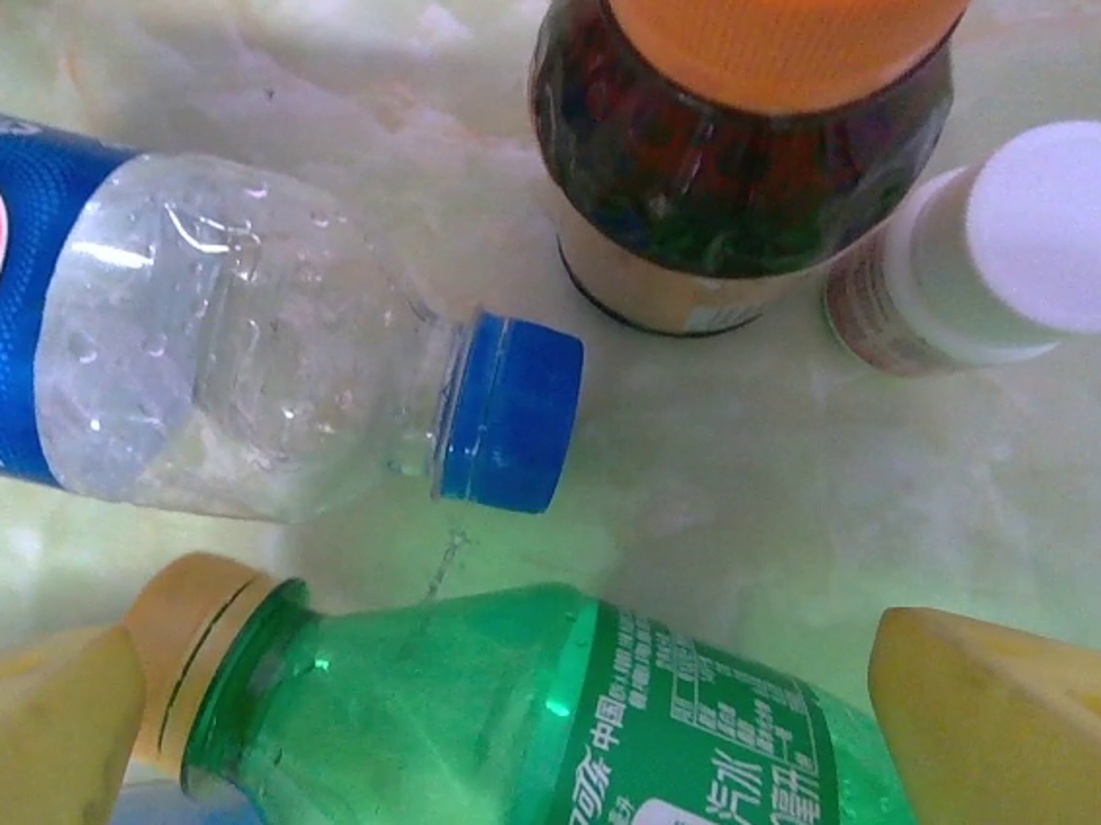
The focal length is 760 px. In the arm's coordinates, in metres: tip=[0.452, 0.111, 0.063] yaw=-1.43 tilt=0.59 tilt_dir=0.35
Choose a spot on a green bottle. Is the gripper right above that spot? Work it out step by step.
Green bottle: at (543, 718)
Where the gripper would land: (504, 655)
Offset right in the image ≈ 0.004 m
Offset up in the image ≈ -0.006 m
Image right, in the arm's axes = (cos(yaw), sin(yaw)) = (cos(-1.43), sin(-1.43)) = (0.140, -0.990)
Image up, in the arm's axes = (-sin(yaw), cos(yaw)) = (0.990, 0.140)
Move = offset right · image right + offset up · image up = 0.004 · (0.140, -0.990) + (-0.006) · (0.990, 0.140) = (-0.005, -0.005) m
Goal = tip + move = (0.452, 0.111) + (-0.005, -0.005) = (0.447, 0.106) m
Distance to move = √((-0.005)² + (-0.005)²) = 0.007 m
Lined up (within 0.02 m)? 0.007 < 0.02, so yes
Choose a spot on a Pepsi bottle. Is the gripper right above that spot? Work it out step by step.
Pepsi bottle: at (154, 349)
Where the gripper would land: (504, 655)
Offset right in the image ≈ -0.045 m
Offset up in the image ≈ 0.040 m
Image right, in the arm's axes = (cos(yaw), sin(yaw)) = (cos(-1.43), sin(-1.43)) = (0.140, -0.990)
Image up, in the arm's axes = (-sin(yaw), cos(yaw)) = (0.990, 0.140)
Move = offset right · image right + offset up · image up = -0.045 · (0.140, -0.990) + 0.040 · (0.990, 0.140) = (0.033, 0.050) m
Goal = tip + move = (0.452, 0.111) + (0.033, 0.050) = (0.485, 0.161) m
Distance to move = √(0.033² + 0.050²) = 0.060 m
Lined up (within 0.02 m)? 0.060 ≥ 0.02, so no
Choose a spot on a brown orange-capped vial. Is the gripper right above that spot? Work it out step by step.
Brown orange-capped vial: at (757, 106)
Where the gripper would land: (504, 655)
Offset right in the image ≈ 0.025 m
Offset up in the image ≈ 0.051 m
Image right, in the arm's axes = (cos(yaw), sin(yaw)) = (cos(-1.43), sin(-1.43)) = (0.140, -0.990)
Image up, in the arm's axes = (-sin(yaw), cos(yaw)) = (0.990, 0.140)
Move = offset right · image right + offset up · image up = 0.025 · (0.140, -0.990) + 0.051 · (0.990, 0.140) = (0.054, -0.018) m
Goal = tip + move = (0.452, 0.111) + (0.054, -0.018) = (0.506, 0.093) m
Distance to move = √(0.054² + (-0.018)²) = 0.057 m
Lined up (within 0.02 m)? 0.057 ≥ 0.02, so no
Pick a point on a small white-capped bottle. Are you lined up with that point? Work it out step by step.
Small white-capped bottle: at (981, 271)
Where the gripper would land: (504, 655)
Offset right in the image ≈ 0.058 m
Offset up in the image ≈ 0.045 m
Image right, in the arm's axes = (cos(yaw), sin(yaw)) = (cos(-1.43), sin(-1.43)) = (0.140, -0.990)
Image up, in the arm's axes = (-sin(yaw), cos(yaw)) = (0.990, 0.140)
Move = offset right · image right + offset up · image up = 0.058 · (0.140, -0.990) + 0.045 · (0.990, 0.140) = (0.053, -0.051) m
Goal = tip + move = (0.452, 0.111) + (0.053, -0.051) = (0.505, 0.060) m
Distance to move = √(0.053² + (-0.051)²) = 0.074 m
Lined up (within 0.02 m)? 0.074 ≥ 0.02, so no
